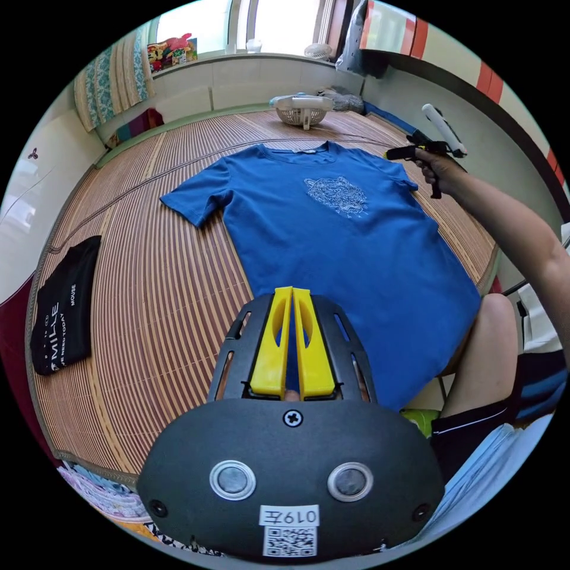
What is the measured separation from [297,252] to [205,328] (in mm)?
255

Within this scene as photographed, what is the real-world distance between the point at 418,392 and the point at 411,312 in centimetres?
21.1

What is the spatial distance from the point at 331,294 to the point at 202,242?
0.329 metres

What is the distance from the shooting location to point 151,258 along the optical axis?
34.6cm

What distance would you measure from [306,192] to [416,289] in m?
0.426

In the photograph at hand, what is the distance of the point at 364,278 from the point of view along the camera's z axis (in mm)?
375

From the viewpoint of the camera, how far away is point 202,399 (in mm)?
244

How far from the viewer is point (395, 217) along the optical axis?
475mm

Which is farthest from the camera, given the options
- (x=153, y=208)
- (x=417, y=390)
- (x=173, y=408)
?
(x=153, y=208)

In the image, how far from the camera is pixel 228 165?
491mm

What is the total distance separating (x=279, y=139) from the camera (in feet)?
2.134

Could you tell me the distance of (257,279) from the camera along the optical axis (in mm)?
343

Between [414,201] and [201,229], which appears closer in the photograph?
[201,229]

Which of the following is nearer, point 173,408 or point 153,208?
point 173,408

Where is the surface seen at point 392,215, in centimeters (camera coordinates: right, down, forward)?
(36.1, -25.3, 47.6)

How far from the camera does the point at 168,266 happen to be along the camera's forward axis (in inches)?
13.38

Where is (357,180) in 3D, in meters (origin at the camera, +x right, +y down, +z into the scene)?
(0.269, -0.419, 0.530)

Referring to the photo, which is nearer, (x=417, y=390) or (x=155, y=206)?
(x=417, y=390)

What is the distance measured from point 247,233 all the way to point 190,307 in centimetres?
21.1

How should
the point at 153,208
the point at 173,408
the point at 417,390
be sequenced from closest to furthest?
the point at 173,408 → the point at 417,390 → the point at 153,208

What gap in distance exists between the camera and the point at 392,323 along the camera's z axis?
34.2 centimetres

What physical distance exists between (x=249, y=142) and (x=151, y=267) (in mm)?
744

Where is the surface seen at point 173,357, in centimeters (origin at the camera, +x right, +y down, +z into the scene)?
(-22.3, 13.2, 26.8)
